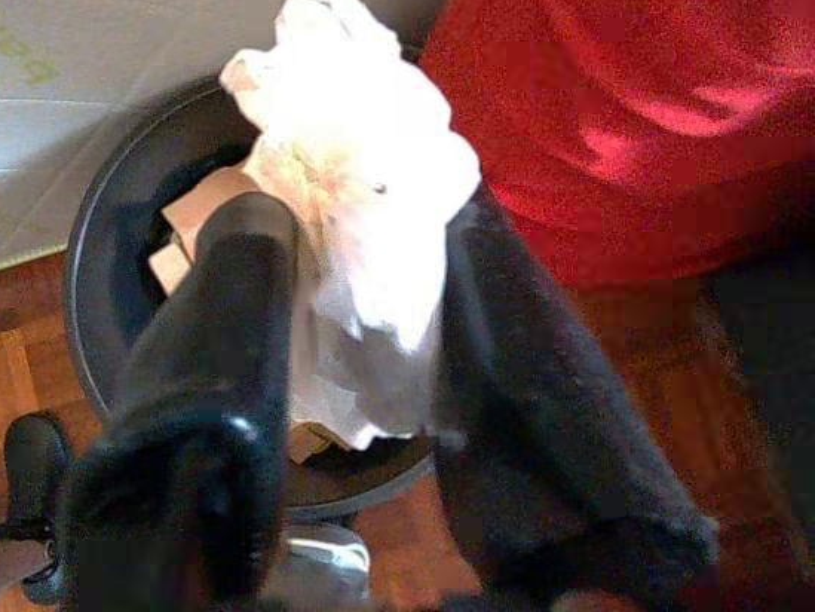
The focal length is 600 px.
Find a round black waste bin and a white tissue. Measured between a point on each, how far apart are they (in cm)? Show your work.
Round black waste bin: at (351, 482), depth: about 38.9 cm
White tissue: at (358, 150), depth: about 7.4 cm
Gap in the image plane: about 16.4 cm
Depth gap = 38.9 - 7.4 = 31.5 cm
Total distance = sqrt(gap in the image plane^2 + depth gap^2) = sqrt(16.4^2 + 31.5^2) = 35.5 cm
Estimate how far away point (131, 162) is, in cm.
39.8
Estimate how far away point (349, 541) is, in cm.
35.3
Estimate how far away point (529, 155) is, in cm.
31.6
